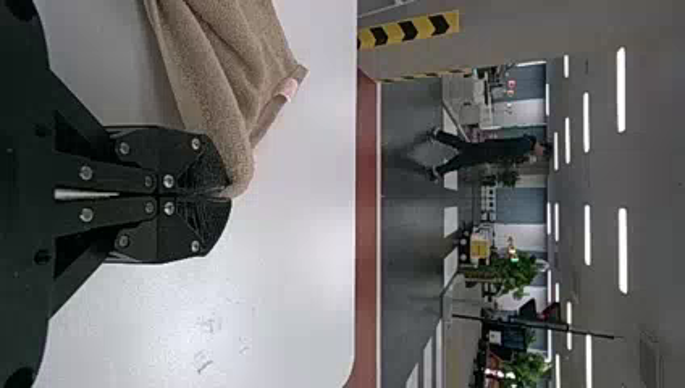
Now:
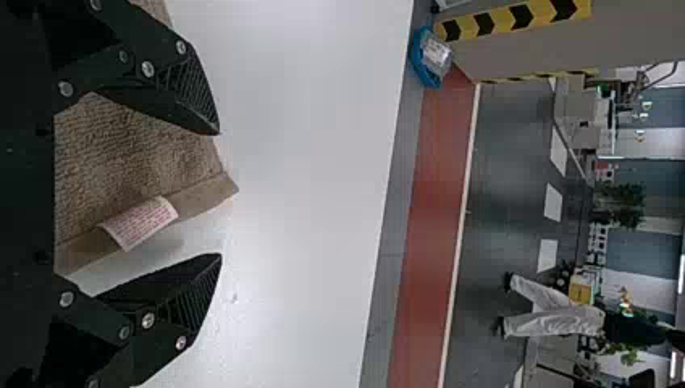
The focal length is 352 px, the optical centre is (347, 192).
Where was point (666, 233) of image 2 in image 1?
[536, 187]
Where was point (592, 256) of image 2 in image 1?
[485, 214]
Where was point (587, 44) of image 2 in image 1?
[460, 50]
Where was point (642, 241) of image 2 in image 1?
[520, 196]
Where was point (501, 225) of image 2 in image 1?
[411, 202]
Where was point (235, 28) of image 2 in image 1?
[289, 166]
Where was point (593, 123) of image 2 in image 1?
[474, 102]
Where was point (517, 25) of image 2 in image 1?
[406, 37]
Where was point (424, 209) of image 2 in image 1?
hidden
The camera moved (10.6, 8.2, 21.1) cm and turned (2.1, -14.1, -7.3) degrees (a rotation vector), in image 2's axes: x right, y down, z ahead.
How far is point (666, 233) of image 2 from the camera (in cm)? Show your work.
Match in image 1: (536, 187)
Lens distortion: small
Without the rotation = (536, 187) rotated by (-2.1, 14.1, 7.3) degrees = (666, 235)
Disparity in y = 235 - 233 = 2 px, too small to triangulate
Estimated depth ≈ 1100.5 cm
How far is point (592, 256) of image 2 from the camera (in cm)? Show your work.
Match in image 1: (485, 214)
Lens distortion: small
Without the rotation = (485, 214) rotated by (-2.1, 14.1, 7.3) degrees = (593, 257)
Disparity in x = 593 - 592 = 1 px, too small to triangulate
Estimated depth ≈ 1203.5 cm
